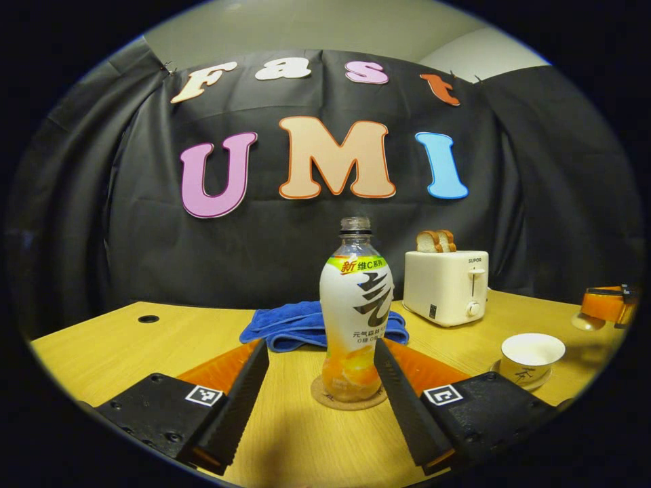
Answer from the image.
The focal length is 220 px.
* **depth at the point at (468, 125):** 29 inches
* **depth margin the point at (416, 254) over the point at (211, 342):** 8 inches
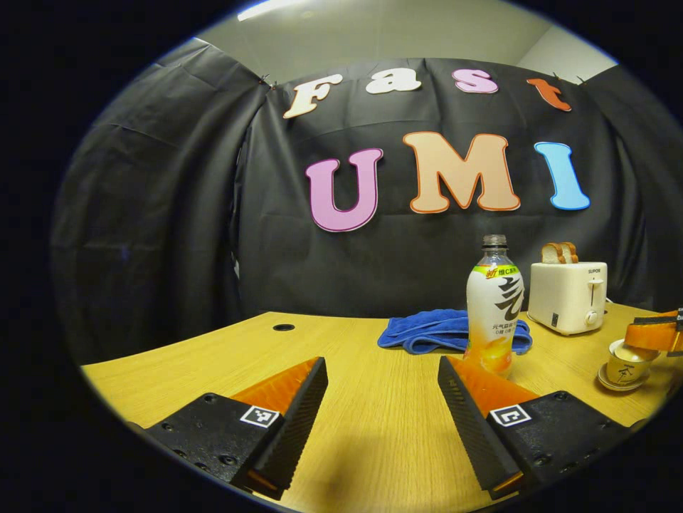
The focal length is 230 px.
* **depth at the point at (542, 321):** 15 inches
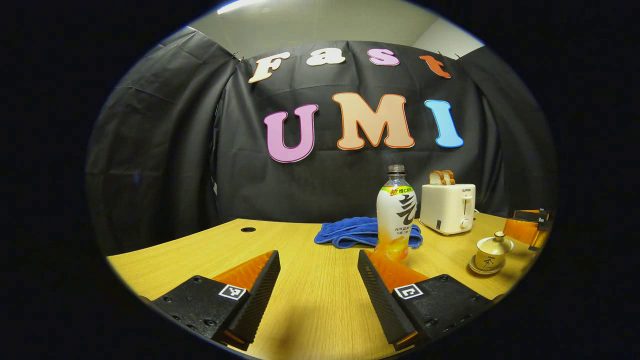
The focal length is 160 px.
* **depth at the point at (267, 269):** 4 inches
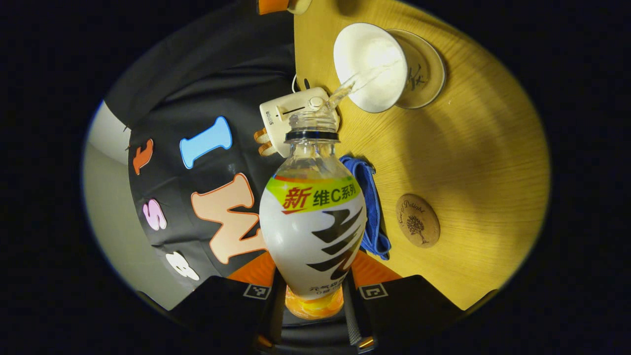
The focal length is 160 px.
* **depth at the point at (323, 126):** 3 inches
